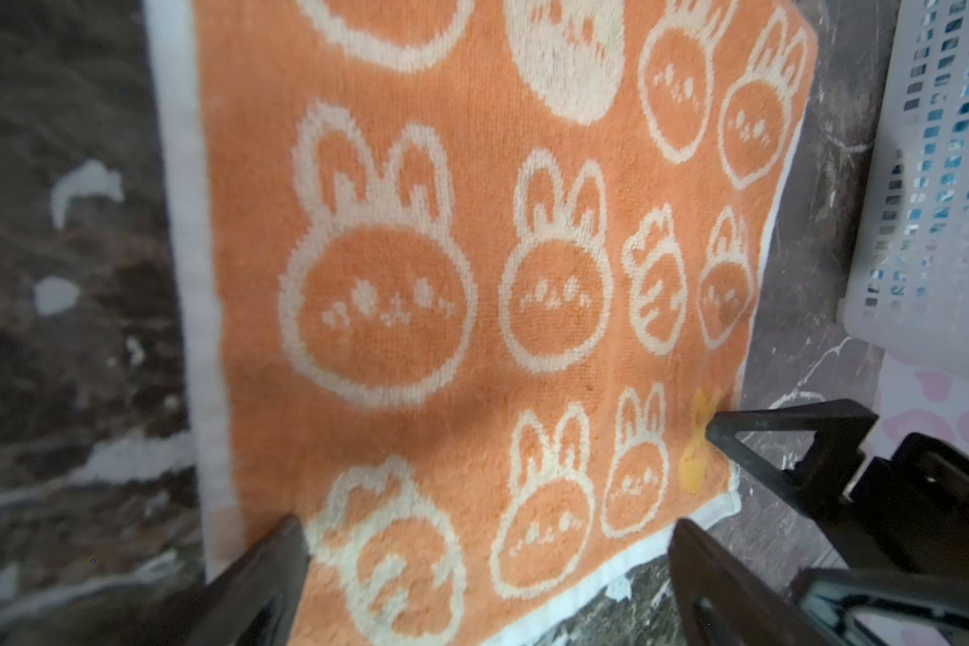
Question: Should the gripper move right or left so that it ends up farther from the white basket at 903,305?
Answer: left

Question: Which horizontal direction does the orange towel at 476,180 take toward the white basket at 903,305 in this image, right or left?
Answer: right

Question: which direction in depth does the orange towel at 476,180 travel to get to the white basket at 903,305: farther from the camera or closer to it?
Answer: farther

Question: Taking the white basket at 903,305 as the starting point, is the orange towel at 476,180 up or down in the frame?
Answer: up

